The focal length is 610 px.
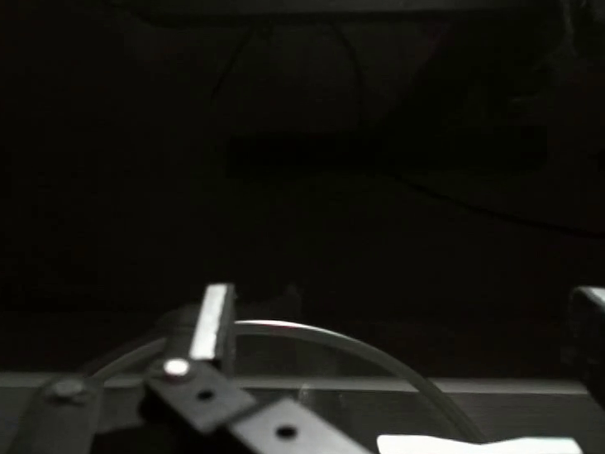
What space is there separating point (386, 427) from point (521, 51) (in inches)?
7.66

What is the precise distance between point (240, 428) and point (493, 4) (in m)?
0.266

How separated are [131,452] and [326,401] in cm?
18.4

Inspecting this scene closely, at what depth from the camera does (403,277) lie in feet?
2.686

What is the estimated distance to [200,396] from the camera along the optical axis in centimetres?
10.7

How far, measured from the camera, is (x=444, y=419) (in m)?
0.279

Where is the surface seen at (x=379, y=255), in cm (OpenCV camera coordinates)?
(10.4, 3.8, 81.9)

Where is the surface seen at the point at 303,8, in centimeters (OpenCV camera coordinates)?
(0.0, -10.5, 29.5)

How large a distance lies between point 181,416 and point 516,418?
9.15 inches

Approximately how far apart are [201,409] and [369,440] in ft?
0.653

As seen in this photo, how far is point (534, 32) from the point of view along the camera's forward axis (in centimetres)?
29.7

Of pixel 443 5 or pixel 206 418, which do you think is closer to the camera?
pixel 206 418

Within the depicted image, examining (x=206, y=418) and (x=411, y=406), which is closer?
(x=206, y=418)

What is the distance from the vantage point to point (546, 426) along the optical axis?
291 millimetres

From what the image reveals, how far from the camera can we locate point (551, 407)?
292 millimetres

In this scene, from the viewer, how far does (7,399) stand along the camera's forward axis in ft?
0.935

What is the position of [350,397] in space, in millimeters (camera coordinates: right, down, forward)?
(23, 80, 285)

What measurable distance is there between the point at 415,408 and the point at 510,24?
192 millimetres

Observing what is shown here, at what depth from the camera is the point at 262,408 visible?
0.096m

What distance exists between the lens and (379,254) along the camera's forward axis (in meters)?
0.819
